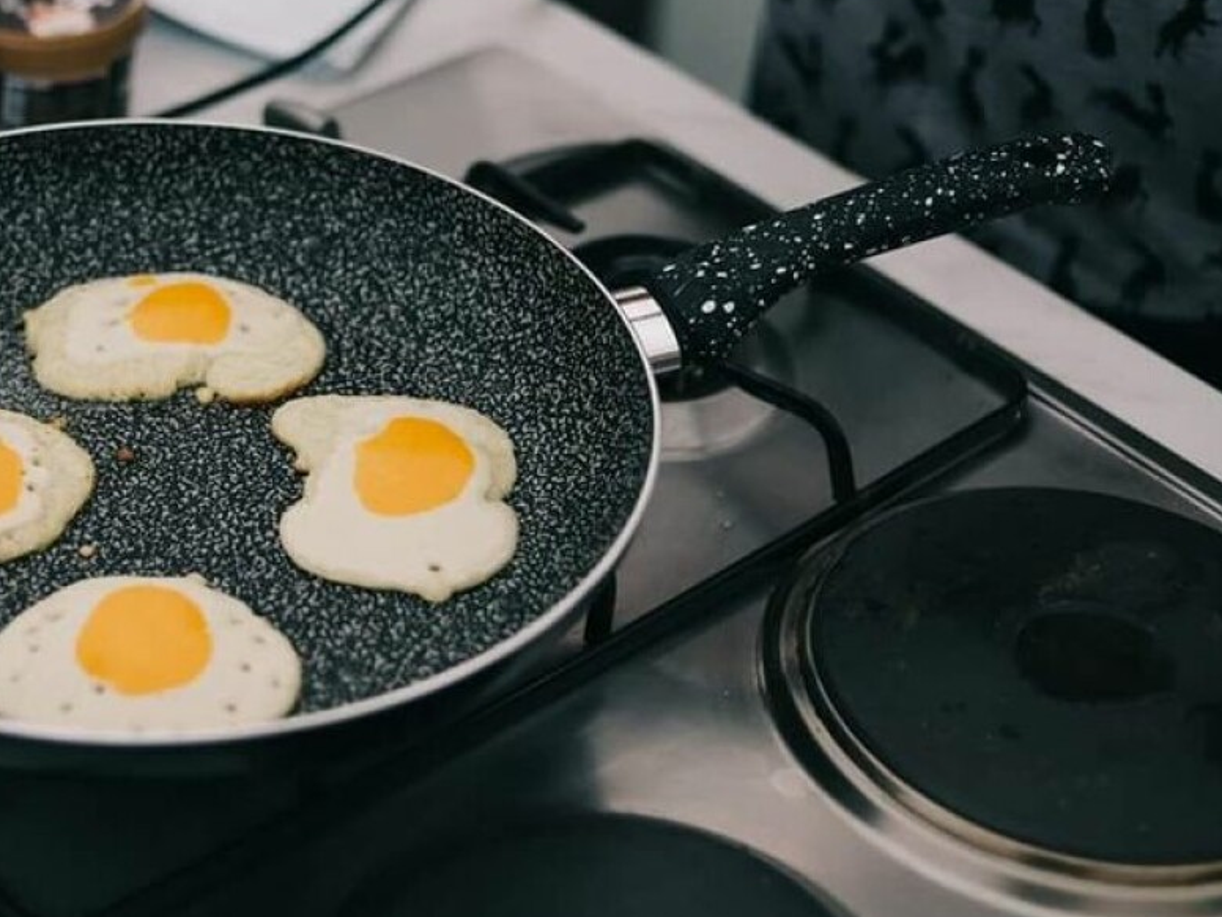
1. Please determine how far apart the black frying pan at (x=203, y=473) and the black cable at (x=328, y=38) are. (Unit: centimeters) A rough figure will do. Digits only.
26
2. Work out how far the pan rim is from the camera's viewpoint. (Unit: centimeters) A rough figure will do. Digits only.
74
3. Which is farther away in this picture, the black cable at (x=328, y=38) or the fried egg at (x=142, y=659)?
black cable
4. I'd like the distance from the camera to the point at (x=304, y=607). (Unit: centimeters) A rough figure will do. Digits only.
85
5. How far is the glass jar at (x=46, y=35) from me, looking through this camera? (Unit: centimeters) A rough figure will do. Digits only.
101
